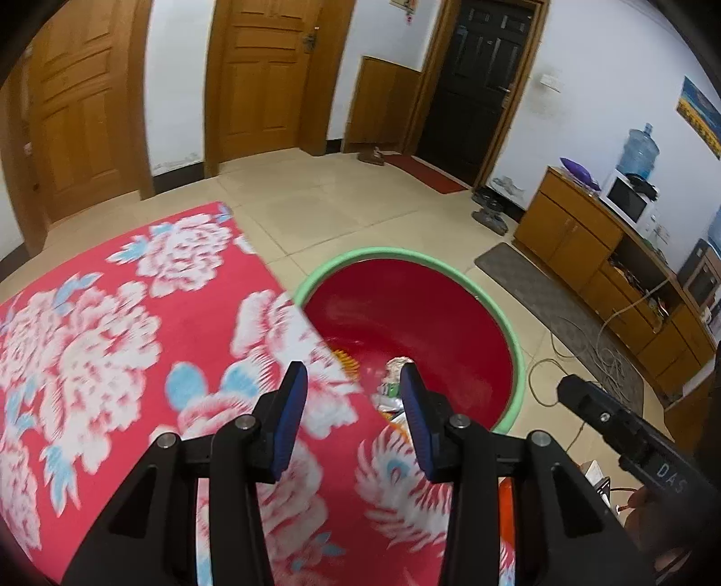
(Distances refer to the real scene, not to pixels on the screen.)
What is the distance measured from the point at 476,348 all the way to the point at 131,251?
432mm

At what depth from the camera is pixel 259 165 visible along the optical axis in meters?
1.710

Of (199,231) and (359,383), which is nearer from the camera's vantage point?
(199,231)

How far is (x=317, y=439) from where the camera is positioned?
0.531ft

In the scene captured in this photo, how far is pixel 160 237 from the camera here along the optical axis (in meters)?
0.260

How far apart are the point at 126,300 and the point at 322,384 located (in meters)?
0.202

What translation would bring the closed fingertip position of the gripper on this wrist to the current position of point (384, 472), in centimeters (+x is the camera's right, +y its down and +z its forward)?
(1.8, 7.7, 2.3)

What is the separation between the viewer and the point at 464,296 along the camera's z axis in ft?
1.057

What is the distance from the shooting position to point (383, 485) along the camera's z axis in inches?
5.79

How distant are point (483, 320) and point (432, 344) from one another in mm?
109

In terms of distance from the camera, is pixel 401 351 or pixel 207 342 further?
pixel 401 351

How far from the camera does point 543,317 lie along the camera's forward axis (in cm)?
116.3

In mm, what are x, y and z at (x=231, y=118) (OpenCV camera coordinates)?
(-874, -1249, 1480)

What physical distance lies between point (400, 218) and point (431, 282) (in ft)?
4.121

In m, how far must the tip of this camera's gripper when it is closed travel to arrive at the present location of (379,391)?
0.345

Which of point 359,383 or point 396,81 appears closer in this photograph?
point 359,383

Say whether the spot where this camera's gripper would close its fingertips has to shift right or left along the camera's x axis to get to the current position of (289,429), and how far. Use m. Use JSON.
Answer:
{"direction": "left", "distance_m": 0.023}

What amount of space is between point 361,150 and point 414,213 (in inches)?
42.62

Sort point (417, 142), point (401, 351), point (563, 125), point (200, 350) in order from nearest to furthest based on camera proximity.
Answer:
1. point (200, 350)
2. point (401, 351)
3. point (563, 125)
4. point (417, 142)

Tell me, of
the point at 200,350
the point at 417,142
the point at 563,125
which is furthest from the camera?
the point at 417,142

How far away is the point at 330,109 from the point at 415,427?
7.265 ft

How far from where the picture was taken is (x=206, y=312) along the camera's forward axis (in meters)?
0.210

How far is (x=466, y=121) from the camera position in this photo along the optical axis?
197.8 centimetres

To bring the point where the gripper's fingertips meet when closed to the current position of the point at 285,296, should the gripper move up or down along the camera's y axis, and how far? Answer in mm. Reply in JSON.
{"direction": "up", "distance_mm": 36}

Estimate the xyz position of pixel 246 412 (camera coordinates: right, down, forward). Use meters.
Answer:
(-0.074, 0.076, 0.163)

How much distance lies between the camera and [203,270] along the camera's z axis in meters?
0.241

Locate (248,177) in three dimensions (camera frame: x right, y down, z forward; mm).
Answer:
(-699, -773, 1555)
